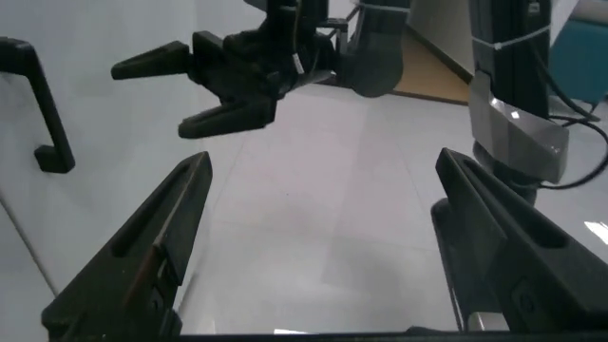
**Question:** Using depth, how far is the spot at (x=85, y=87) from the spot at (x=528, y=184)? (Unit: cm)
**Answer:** About 52 cm.

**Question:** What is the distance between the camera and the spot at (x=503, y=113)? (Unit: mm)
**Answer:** About 355 mm.

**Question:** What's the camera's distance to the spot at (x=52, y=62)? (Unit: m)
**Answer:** About 0.26 m.

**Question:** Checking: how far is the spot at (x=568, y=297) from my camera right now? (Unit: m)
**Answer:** About 0.07 m.

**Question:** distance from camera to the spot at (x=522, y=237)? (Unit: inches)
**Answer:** About 3 in.

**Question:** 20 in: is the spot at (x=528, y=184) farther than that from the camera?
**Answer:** No.

